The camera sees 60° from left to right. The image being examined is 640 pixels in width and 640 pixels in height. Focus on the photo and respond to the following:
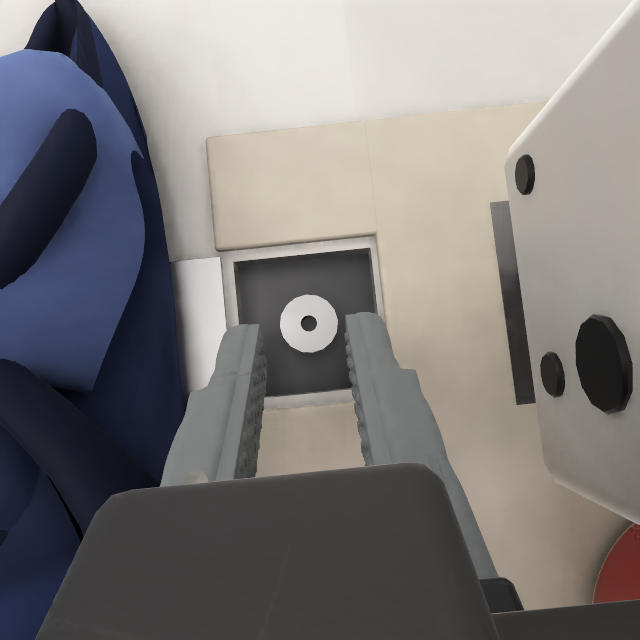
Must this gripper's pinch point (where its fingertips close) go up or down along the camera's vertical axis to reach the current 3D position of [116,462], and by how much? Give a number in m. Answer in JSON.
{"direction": "down", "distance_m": 0.032}

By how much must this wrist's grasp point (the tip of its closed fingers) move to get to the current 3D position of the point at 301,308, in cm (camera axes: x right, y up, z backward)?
(-0.2, 1.1, -3.1)

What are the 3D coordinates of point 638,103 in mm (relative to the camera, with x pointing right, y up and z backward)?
(41, 28, -72)

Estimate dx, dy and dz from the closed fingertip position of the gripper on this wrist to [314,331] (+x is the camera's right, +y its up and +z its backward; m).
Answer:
(0.003, 0.003, -0.030)

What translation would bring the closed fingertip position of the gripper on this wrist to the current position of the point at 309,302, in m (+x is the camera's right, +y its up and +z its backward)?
(0.001, 0.014, -0.031)

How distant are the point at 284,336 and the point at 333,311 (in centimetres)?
2.0

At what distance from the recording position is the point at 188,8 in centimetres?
20.8

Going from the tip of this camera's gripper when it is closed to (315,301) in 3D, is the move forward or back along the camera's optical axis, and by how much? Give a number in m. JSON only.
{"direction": "forward", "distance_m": 0.031}

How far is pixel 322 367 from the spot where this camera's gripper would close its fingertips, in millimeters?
40

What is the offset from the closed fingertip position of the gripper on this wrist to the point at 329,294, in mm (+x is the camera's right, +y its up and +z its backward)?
(8, 17, -40)

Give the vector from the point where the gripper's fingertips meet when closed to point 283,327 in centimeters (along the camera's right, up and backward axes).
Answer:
(-0.9, 0.4, -3.0)

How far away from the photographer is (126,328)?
7.14 inches

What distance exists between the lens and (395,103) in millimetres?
204

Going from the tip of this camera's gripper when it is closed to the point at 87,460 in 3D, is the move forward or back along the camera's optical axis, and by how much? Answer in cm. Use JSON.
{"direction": "back", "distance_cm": 2.4}

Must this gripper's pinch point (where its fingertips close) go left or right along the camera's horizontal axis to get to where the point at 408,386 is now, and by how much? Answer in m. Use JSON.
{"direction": "right", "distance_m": 0.024}

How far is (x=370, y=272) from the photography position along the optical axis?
20.9 centimetres

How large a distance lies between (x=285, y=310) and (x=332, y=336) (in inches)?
0.76

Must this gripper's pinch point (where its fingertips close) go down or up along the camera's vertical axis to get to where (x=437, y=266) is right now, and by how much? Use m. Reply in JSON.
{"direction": "up", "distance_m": 0.026}

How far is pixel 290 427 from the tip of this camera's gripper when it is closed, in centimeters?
3.9

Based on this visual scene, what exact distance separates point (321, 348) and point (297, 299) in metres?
0.020
